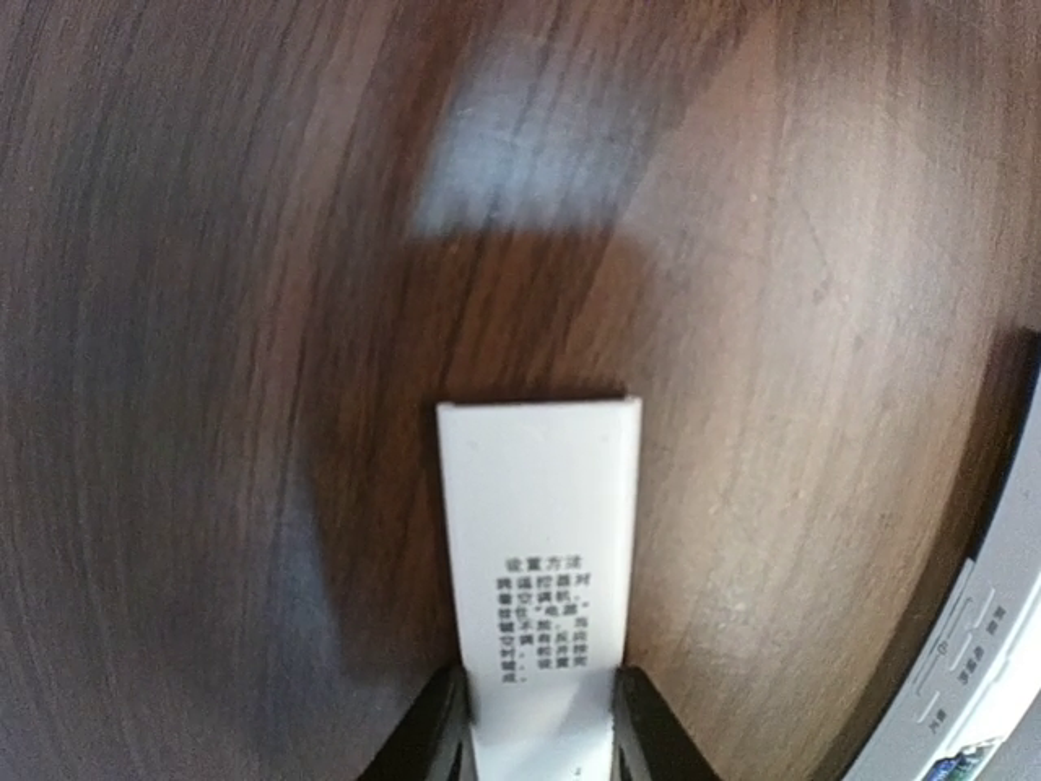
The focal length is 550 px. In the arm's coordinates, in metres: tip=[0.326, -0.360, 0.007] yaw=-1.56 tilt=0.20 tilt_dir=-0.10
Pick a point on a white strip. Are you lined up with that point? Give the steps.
White strip: pixel (540, 475)
Going straight down, the gripper lands at: (540, 691)
Error right in the image ≈ -0.001 m
Error up in the image ≈ 0.046 m
Image right, in the arm's axes = (cos(yaw), sin(yaw)) = (cos(-1.56), sin(-1.56)) = (0.011, -1.000)
Image up, in the arm's axes = (-sin(yaw), cos(yaw)) = (1.000, 0.011)
Move = error right × image right + error up × image up = -0.001 × (0.011, -1.000) + 0.046 × (1.000, 0.011) = (0.046, 0.002) m
New position = tip + move = (0.326, -0.360) + (0.046, 0.002) = (0.372, -0.358) m
Distance to move = √(0.046² + 0.002²) = 0.046 m
Lined up (within 0.02 m)? 0.046 ≥ 0.02, so no
